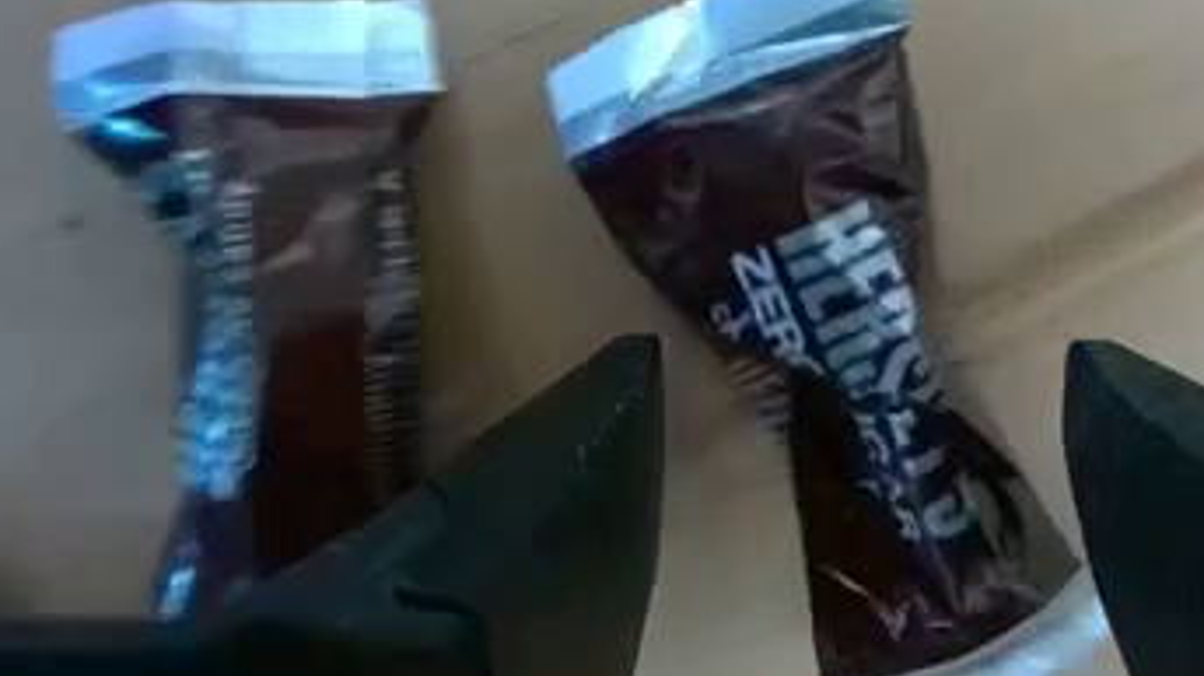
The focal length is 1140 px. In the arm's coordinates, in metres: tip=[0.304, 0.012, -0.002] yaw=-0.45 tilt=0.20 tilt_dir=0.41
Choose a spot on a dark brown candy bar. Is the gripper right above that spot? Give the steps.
Dark brown candy bar: at (841, 373)
Going straight down, the gripper lands at: (870, 387)
Error right in the picture ≈ -0.005 m
Error up in the picture ≈ 0.005 m
Picture right, in the arm's axes = (cos(yaw), sin(yaw)) = (cos(-0.45), sin(-0.45)) = (0.900, -0.435)
Picture up, in the arm's axes = (-sin(yaw), cos(yaw)) = (0.435, 0.900)
Move = error right × picture right + error up × picture up = -0.005 × (0.900, -0.435) + 0.005 × (0.435, 0.900) = (-0.002, 0.007) m
New position = tip + move = (0.304, 0.012) + (-0.002, 0.007) = (0.302, 0.019) m
Distance to move = √((-0.002)² + 0.007²) = 0.007 m
Lined up (within 0.02 m)? 0.007 < 0.02, so yes
